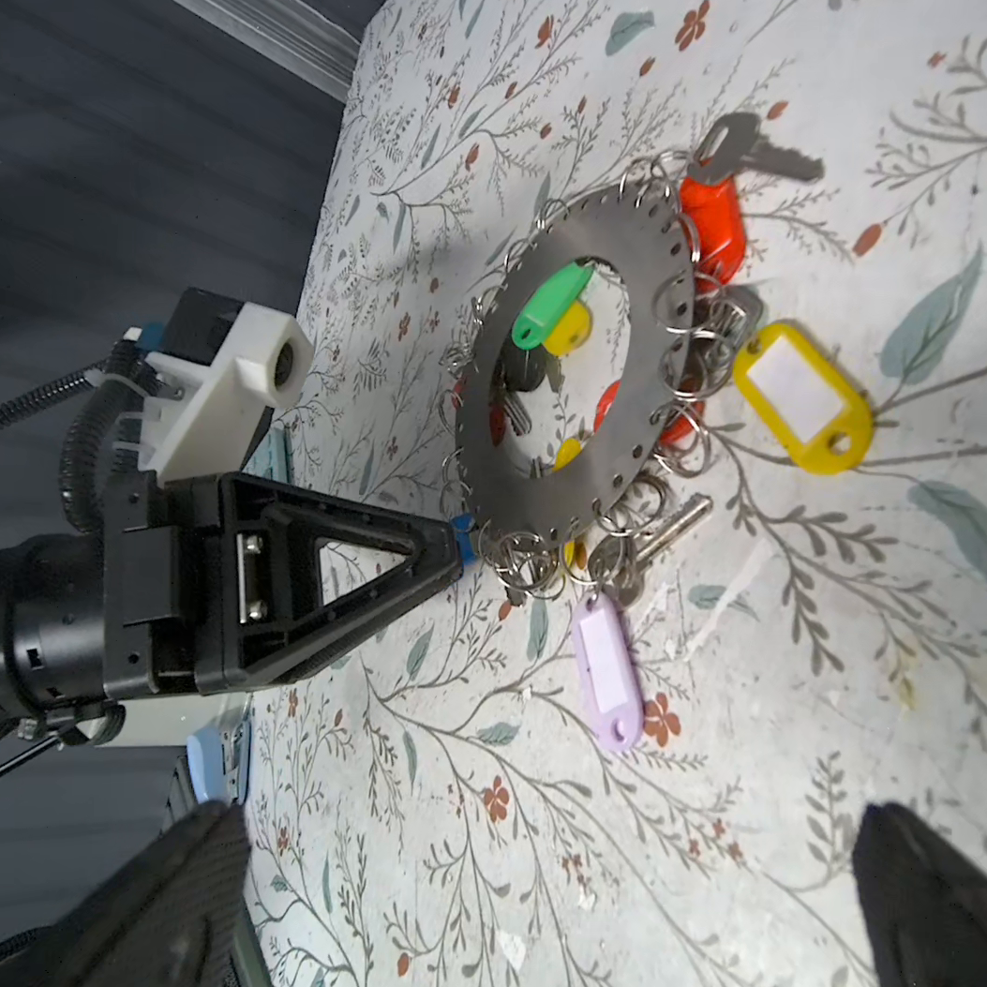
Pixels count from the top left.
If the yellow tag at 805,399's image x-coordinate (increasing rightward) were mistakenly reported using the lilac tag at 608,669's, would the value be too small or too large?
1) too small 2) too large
1)

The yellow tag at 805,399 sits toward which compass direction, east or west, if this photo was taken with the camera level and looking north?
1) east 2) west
1)

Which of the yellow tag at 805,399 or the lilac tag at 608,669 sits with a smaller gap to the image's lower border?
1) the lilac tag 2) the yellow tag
1)

